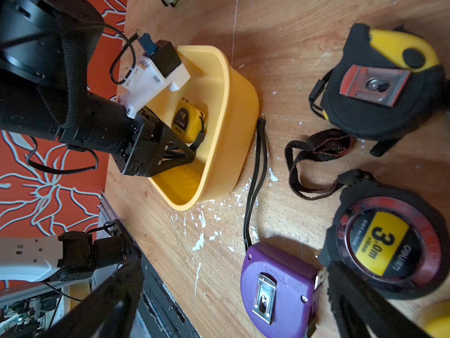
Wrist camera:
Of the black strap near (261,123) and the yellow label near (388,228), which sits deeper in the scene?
the black strap
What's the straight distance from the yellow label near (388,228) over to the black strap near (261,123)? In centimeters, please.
~14.3 centimeters
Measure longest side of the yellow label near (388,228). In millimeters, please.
~34 millimeters
